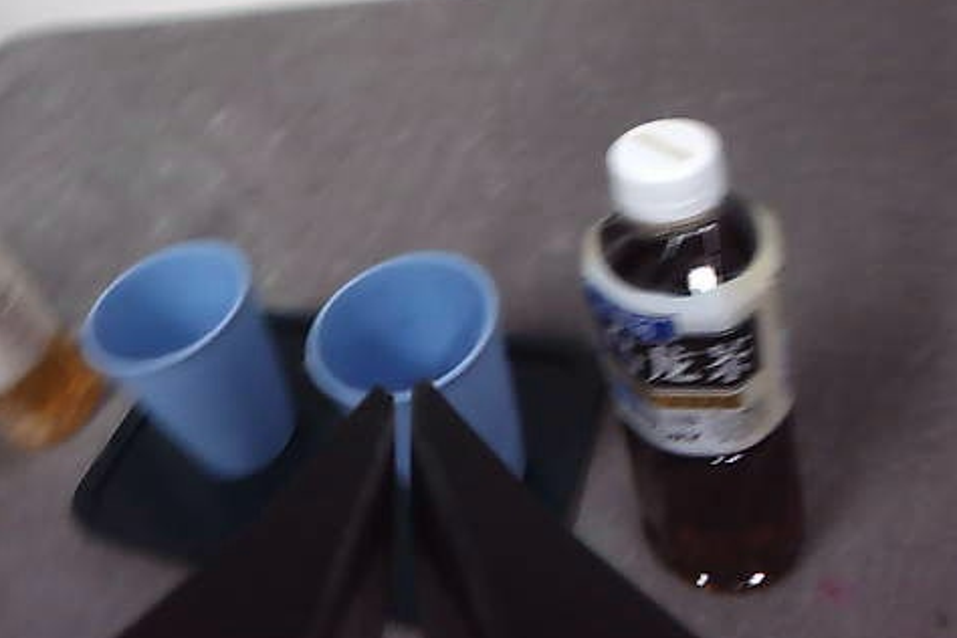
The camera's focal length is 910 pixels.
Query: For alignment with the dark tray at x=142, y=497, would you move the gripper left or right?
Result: Should be left.
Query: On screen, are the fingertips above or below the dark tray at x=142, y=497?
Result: The fingertips appear above the dark tray at x=142, y=497 in the image.
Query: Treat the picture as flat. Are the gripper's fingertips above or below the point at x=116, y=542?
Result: The gripper's fingertips appear above the point at x=116, y=542 in the picture.
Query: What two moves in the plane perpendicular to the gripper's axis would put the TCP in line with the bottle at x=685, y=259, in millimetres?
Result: In gripper coordinates, pointing the fingers straight at the bottle at x=685, y=259 calls for a shift of 87 millimetres to the right and 46 millimetres down.
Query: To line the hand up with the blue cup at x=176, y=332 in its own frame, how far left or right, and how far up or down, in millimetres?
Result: Move the gripper 117 millimetres to the left and 168 millimetres down.
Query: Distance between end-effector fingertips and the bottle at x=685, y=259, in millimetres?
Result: 178 millimetres away.
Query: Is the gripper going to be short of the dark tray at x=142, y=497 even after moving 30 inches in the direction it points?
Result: No.
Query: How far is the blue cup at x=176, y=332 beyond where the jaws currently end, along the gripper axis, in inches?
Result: Around 12.5 inches to go.
